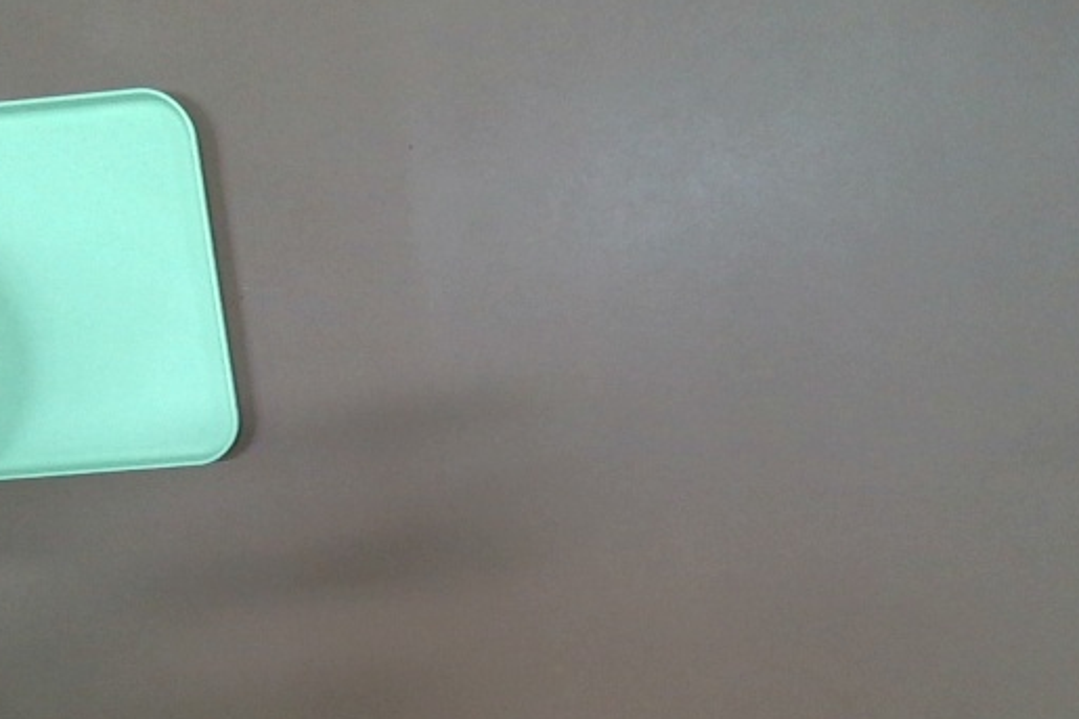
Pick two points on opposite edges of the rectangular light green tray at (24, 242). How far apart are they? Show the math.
Actual span ≈ 26.7 cm
Edges: (14, 103), (49, 475)
Span in the image = √((49 - 14)² + (475 - 103)²) = 374 px
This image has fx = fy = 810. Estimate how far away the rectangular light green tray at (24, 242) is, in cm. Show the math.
Depth = focal length · actual span / span in the image = 810 · 26.7 / 374 = 57.8 cm
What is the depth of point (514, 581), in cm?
63.0
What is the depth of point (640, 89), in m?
0.547
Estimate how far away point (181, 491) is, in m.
0.623
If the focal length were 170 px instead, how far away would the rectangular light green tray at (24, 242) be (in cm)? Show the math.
Depth = focal length · actual span / span in the image = 170 · 26.7 / 374 = 12.1 cm
